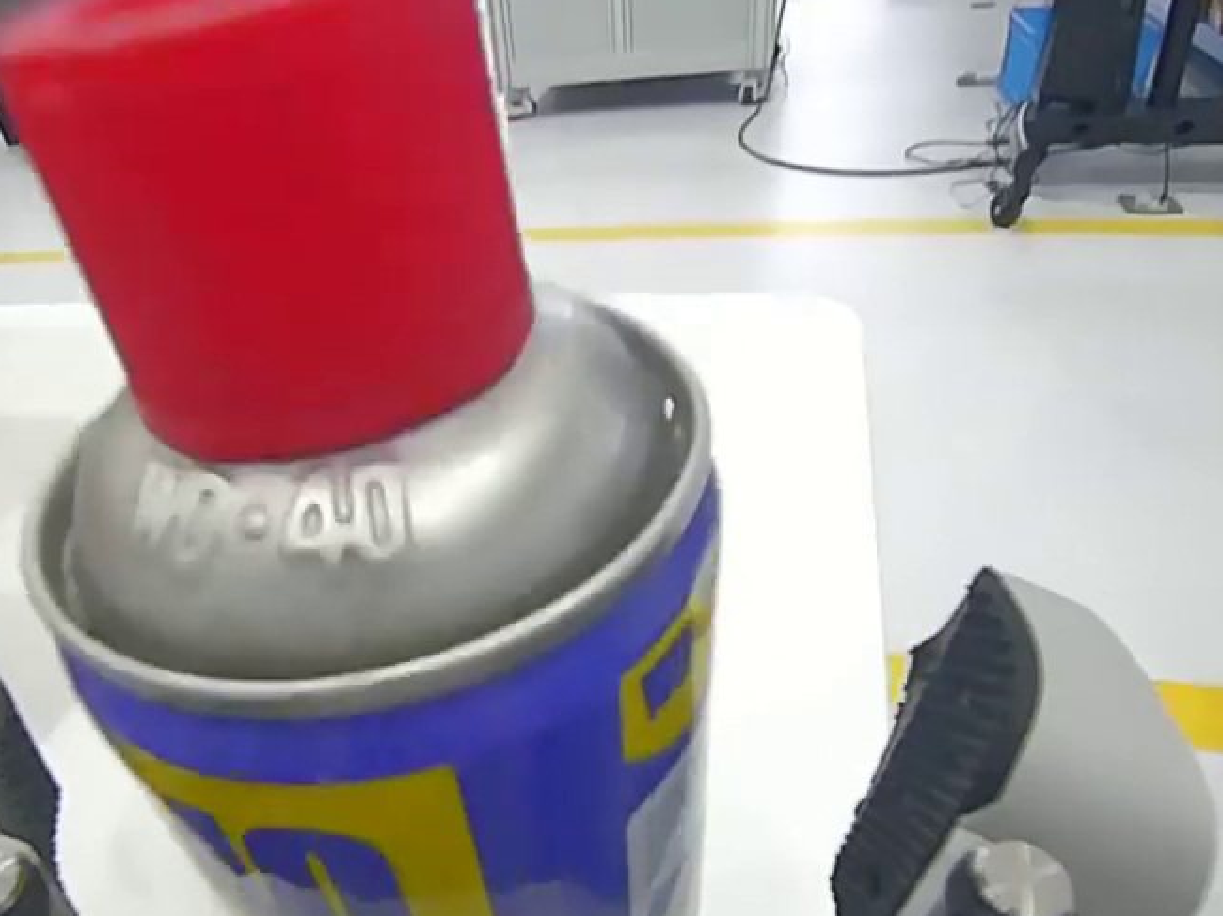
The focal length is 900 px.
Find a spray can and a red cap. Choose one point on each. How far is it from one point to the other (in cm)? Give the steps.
Spray can: pixel (375, 565), depth ~ 7.0 cm
Red cap: pixel (258, 138), depth ~ 5.8 cm
Gap across the image ~ 2.8 cm
Depth gap = 7.0 - 5.8 = 1.2 cm
Straight-line distance = sqrt(gap across the image**2 + depth gap**2) = sqrt(2.8**2 + 1.2**2) = 3.0 cm
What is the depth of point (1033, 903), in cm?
7.1
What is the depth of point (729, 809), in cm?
22.8
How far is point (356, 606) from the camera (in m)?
0.070
